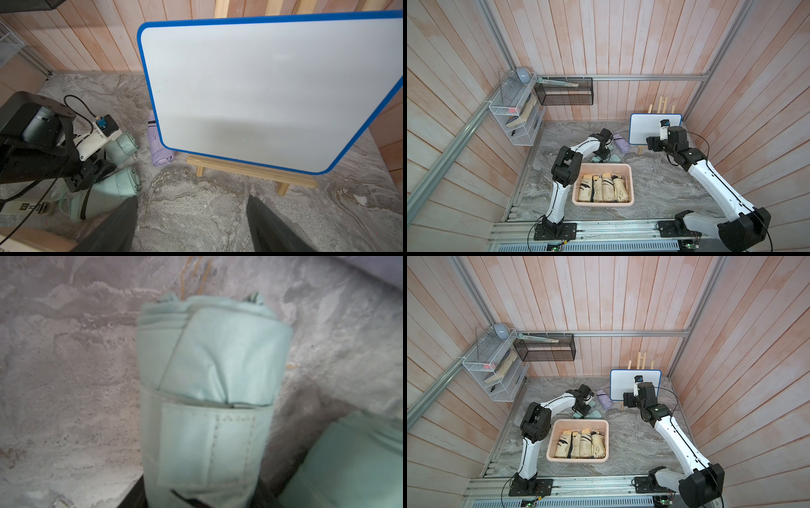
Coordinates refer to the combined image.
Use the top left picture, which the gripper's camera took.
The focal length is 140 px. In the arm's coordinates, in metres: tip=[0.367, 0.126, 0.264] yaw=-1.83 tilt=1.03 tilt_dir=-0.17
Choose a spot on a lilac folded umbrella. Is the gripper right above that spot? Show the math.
Lilac folded umbrella: at (160, 150)
Where the gripper would land: (210, 214)
Gap right in the image ≈ -0.114 m
Gap up in the image ≈ 0.124 m
Image right, in the arm's axes = (cos(yaw), sin(yaw)) = (cos(-1.83), sin(-1.83)) = (-0.256, -0.967)
Image up, in the arm's axes = (-sin(yaw), cos(yaw)) = (0.967, -0.256)
Move = gap right · image right + gap up · image up = -0.114 · (-0.256, -0.967) + 0.124 · (0.967, -0.256) = (0.149, 0.078) m
New position = tip + move = (0.367, 0.126) + (0.149, 0.078) = (0.516, 0.204) m
Distance to move = √(0.149² + 0.078²) = 0.168 m
Lined up (within 0.02 m)? 0.168 ≥ 0.02, so no
